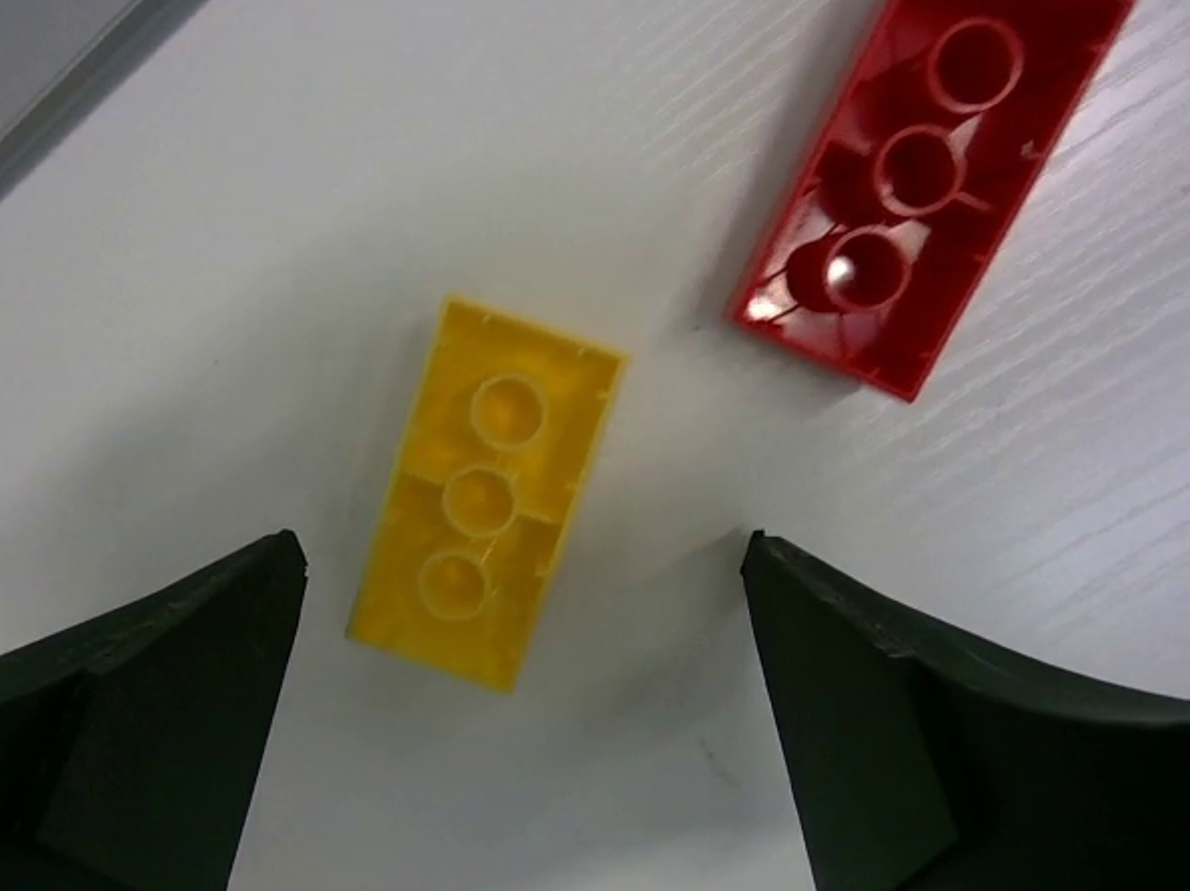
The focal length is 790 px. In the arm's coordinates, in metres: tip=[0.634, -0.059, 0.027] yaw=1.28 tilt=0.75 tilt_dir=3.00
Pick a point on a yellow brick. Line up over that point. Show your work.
Yellow brick: pixel (501, 437)
Going straight down, the gripper lands at: (521, 555)
Error right in the image ~ -0.001 m
Error up in the image ~ 0.024 m
Image right, in the arm's axes = (cos(yaw), sin(yaw)) = (cos(1.28), sin(1.28)) = (0.287, 0.958)
Image up, in the arm's axes = (-sin(yaw), cos(yaw)) = (-0.958, 0.287)
Move = error right * image right + error up * image up = -0.001 * (0.287, 0.958) + 0.024 * (-0.958, 0.287) = (-0.023, 0.006) m
New position = tip + move = (0.634, -0.059) + (-0.023, 0.006) = (0.611, -0.053) m
Length of the move = sqrt((-0.023)**2 + 0.006**2) = 0.024 m
Lined up already (within 0.02 m)? 0.024 >= 0.02, so no
